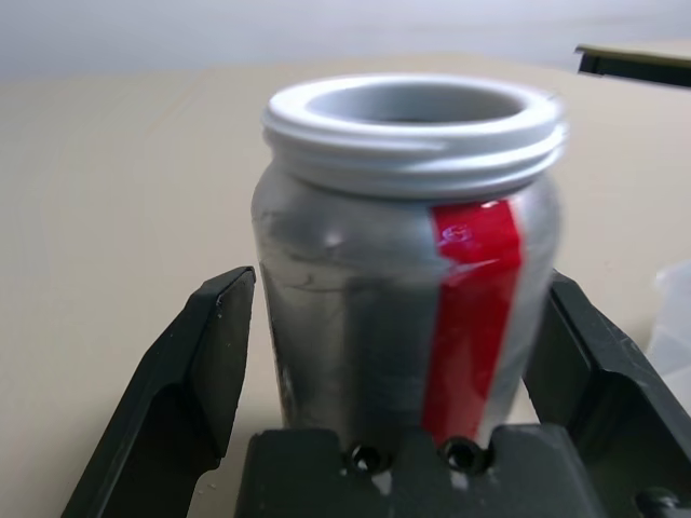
> Could you estimate how far the surface at x=366, y=458 is from the camera (inches)?
2.4 inches
> Could you estimate how far the surface at x=344, y=462 is from the camera (inches)?
2.4 inches
> Could you estimate how far the surface at x=653, y=417 is from the camera (inches)?
2.6 inches
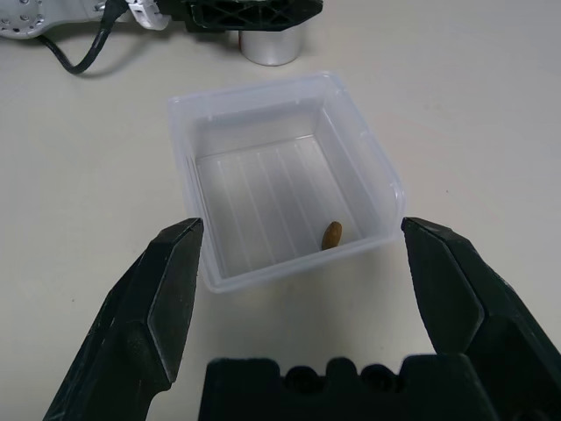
> Could you estimate how far the medicine at x=332, y=233 is from the camera (inches)?
7.7 inches
> Could you estimate how far the surface at x=96, y=127 is from the camera (inches)?
9.7 inches
> Could you estimate how far the surface at x=148, y=124 is from the camera (inches)?
9.7 inches
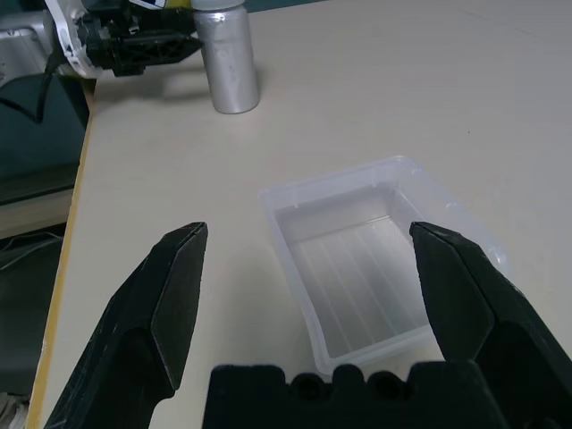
> Could you estimate how far the surface at x=264, y=322 is from the camera (inches)?
8.0 inches
> Could you estimate how far the surface at x=265, y=233 is from the camera (inches)?
10.1 inches
> Could you estimate how far the surface at x=256, y=211 is from the camera (inches)?
10.8 inches
